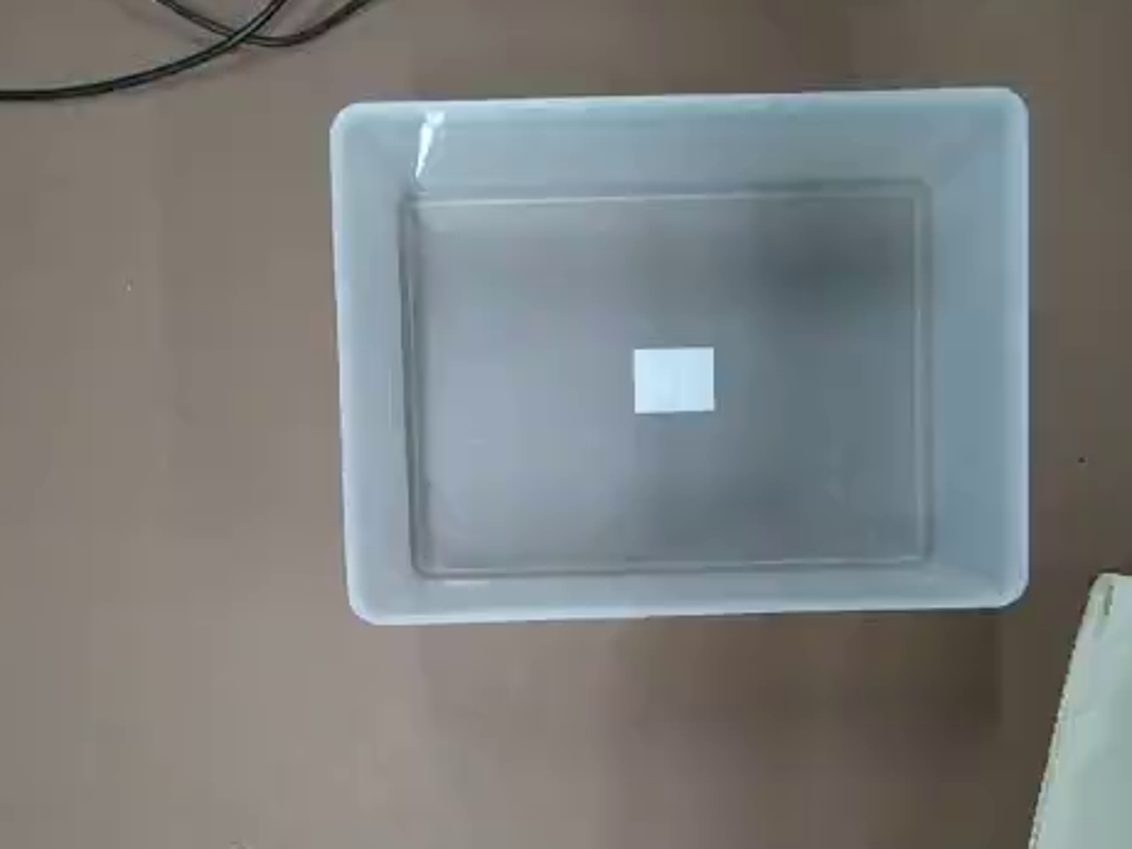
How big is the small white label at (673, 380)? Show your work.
Real size ~ 4.5 cm
Edge pixels: (633, 380), (712, 380)
Size in the image = 712 - 633 = 79 px
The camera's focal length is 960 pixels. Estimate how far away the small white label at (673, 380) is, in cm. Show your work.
Depth = focal length * real size / size in the image = 960 * 4.5 / 79 = 54.7 cm
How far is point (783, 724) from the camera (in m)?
0.558
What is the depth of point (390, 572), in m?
0.501
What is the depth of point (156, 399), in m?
0.546
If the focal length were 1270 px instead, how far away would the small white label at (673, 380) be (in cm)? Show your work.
Depth = focal length * real size / size in the image = 1270 * 4.5 / 79 = 72.3 cm
